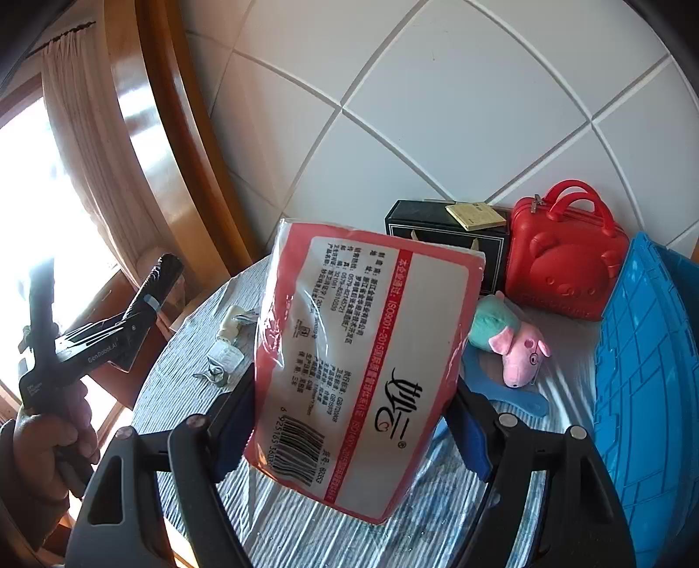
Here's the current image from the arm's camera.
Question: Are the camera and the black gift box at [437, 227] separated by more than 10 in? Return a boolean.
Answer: true

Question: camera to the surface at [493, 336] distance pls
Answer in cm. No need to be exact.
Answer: It's roughly 44 cm from the lens.

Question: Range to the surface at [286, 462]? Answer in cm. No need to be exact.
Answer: Roughly 9 cm.

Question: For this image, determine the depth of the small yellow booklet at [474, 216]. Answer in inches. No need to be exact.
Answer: About 20 in from the camera.

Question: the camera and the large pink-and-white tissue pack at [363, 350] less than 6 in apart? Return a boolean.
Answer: true

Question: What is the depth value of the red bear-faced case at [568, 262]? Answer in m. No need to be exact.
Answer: About 0.39 m from the camera.

